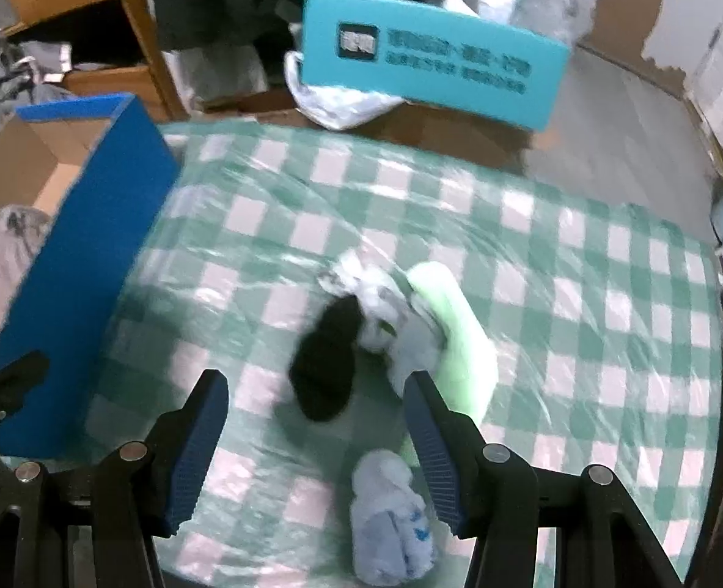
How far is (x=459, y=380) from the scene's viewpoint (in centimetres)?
25.1

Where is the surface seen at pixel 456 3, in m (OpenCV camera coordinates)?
(0.134, -0.364, 0.364)

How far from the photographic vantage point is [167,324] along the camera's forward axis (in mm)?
273

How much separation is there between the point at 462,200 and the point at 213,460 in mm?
298

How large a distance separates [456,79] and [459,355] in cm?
35.7

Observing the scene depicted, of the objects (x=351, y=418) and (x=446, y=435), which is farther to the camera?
(x=351, y=418)

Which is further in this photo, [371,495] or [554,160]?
[554,160]

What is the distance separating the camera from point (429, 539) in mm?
196

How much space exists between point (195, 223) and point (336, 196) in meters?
0.128

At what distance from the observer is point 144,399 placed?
25.0 centimetres

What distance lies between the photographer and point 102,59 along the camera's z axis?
0.736 metres

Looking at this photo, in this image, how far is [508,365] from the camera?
0.947ft

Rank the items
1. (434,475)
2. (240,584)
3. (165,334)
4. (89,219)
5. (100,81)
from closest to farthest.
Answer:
(434,475) → (240,584) → (89,219) → (165,334) → (100,81)

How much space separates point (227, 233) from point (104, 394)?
0.570ft

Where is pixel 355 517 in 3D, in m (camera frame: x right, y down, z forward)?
(0.000, 0.140, 0.206)

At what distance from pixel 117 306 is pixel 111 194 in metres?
0.098

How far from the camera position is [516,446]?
263 mm

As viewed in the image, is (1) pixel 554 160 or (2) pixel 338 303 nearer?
(2) pixel 338 303

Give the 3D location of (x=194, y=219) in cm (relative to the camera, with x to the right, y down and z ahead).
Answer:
(-14.5, -6.5, 30.2)

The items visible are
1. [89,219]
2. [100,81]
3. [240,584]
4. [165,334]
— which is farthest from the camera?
[100,81]

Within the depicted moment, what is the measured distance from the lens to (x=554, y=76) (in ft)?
1.256

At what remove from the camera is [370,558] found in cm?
18.3

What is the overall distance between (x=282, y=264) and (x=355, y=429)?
14.5 cm
